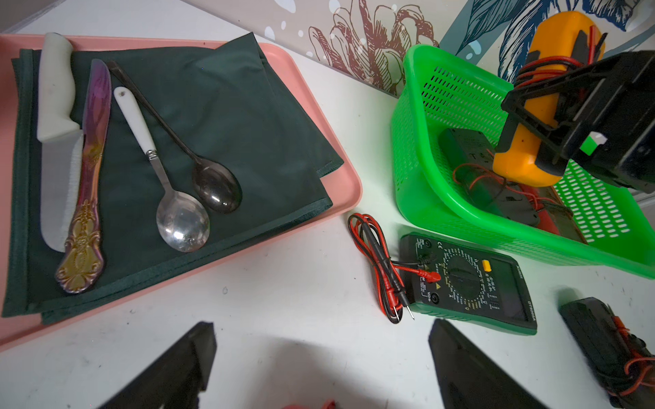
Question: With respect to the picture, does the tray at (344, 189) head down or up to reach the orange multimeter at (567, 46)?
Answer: Up.

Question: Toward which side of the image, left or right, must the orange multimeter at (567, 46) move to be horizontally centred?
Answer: Left.

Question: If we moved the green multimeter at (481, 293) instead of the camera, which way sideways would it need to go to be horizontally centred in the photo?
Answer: Left.

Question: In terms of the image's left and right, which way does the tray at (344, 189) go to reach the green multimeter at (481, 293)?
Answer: Right.

